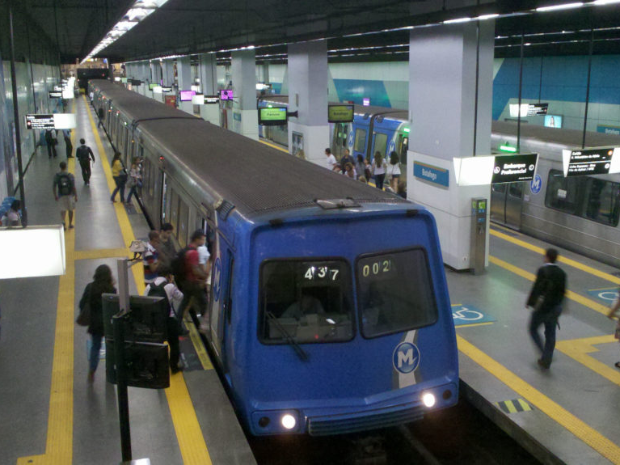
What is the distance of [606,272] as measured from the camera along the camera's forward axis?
12.1 meters

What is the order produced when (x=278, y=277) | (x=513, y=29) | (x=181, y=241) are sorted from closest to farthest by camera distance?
(x=278, y=277) < (x=181, y=241) < (x=513, y=29)

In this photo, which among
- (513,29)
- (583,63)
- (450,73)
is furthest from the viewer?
(583,63)

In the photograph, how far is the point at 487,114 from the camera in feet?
38.2

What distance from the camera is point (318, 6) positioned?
14.9 m

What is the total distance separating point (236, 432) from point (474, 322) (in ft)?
15.9

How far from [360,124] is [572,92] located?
941 cm

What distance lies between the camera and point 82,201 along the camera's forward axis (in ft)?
60.1

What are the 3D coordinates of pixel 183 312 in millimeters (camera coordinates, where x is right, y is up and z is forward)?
(-1479, -934, 7849)

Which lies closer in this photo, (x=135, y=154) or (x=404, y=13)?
(x=404, y=13)

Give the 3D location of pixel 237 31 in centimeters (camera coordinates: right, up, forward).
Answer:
(-254, 700, 2343)

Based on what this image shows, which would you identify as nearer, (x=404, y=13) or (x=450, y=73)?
(x=450, y=73)

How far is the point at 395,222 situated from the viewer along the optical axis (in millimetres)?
6117

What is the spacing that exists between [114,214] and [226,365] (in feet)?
36.7

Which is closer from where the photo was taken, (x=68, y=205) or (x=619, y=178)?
(x=619, y=178)

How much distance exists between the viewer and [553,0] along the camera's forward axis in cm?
717

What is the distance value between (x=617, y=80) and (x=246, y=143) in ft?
55.0

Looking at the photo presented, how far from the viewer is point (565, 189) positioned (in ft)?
45.0

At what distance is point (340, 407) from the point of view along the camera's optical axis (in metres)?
5.83

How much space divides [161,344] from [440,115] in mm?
8498

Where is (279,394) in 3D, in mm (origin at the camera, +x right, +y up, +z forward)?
(-264, -1393, 5766)

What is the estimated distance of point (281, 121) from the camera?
21.5 m

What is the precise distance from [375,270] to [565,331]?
15.8ft
